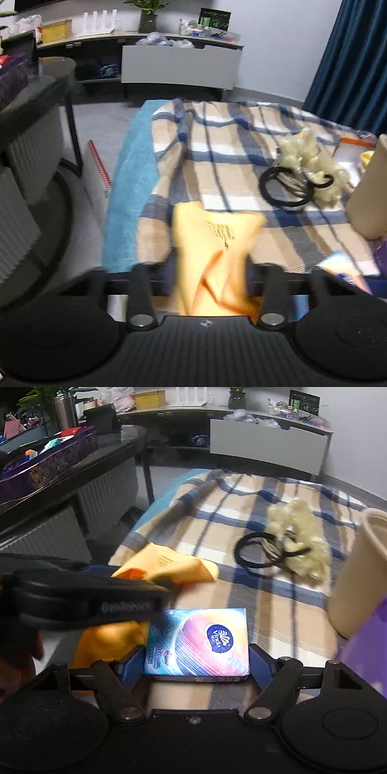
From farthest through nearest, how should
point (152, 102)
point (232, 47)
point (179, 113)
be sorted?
point (232, 47) → point (152, 102) → point (179, 113)

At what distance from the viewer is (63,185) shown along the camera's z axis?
67.7cm

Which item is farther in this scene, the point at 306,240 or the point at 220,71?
the point at 220,71

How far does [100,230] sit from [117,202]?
0.454m

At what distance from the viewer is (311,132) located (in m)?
0.232

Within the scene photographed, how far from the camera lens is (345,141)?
288 millimetres

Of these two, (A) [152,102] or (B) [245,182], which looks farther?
(A) [152,102]

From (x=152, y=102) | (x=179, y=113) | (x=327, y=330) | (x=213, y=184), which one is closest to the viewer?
(x=327, y=330)

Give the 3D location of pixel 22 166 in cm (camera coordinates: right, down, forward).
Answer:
(-30.0, -5.0, 30.0)

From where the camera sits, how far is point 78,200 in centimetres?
67.3

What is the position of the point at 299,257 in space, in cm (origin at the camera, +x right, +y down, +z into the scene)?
(9.3, 5.5, 17.4)

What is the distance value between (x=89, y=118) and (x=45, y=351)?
49.44 inches

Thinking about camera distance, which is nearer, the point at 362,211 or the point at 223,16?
the point at 362,211

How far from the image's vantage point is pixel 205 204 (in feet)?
0.682

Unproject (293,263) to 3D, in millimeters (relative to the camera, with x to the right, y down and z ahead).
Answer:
(84, 59, 168)

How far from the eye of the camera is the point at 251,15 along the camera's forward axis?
112.3 centimetres

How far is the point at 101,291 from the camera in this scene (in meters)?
0.073

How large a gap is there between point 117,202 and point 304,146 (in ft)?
0.708

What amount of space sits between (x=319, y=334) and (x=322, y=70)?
1790mm

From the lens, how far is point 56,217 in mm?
583

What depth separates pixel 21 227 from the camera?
0.857ft

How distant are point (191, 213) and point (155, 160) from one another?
10.2cm

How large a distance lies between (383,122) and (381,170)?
1097 millimetres
